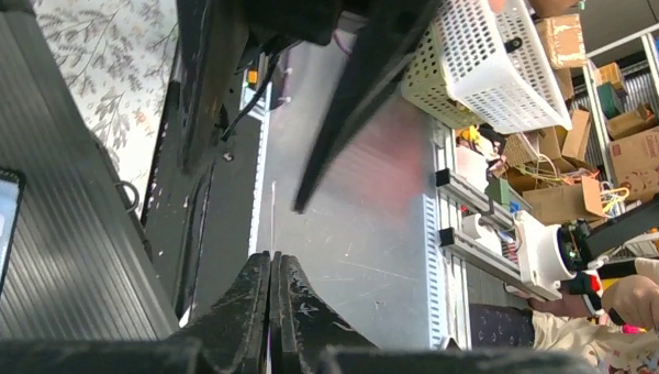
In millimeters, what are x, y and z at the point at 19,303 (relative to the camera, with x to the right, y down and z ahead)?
(-166, 62, 233)

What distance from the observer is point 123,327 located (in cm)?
27.0

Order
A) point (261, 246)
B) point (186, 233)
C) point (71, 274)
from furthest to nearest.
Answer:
point (261, 246) > point (186, 233) > point (71, 274)

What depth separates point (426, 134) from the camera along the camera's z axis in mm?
875

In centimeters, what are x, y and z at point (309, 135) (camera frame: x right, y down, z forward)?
(-2.9, -6.7, 62.8)

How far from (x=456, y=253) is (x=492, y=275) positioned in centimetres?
13.8

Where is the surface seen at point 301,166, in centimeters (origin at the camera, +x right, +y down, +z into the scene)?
(-3.7, -2.5, 59.8)

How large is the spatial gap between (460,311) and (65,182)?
2.202ft

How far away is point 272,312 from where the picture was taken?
0.098m

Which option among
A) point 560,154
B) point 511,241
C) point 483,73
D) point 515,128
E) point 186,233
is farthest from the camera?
point 560,154

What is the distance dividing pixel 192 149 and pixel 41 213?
13.7 cm

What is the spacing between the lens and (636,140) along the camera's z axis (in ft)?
12.749

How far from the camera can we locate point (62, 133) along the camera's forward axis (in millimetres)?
276

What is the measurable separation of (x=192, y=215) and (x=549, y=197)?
3198 millimetres

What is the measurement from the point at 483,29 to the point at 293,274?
0.705 meters

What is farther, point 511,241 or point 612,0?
point 612,0

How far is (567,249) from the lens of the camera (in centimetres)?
105.9

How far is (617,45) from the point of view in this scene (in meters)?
4.339

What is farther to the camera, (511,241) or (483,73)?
(511,241)

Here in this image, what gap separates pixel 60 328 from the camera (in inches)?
9.64

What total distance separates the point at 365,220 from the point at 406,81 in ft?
0.993

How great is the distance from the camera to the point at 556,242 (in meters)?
1.025

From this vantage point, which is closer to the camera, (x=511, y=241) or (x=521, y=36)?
(x=521, y=36)
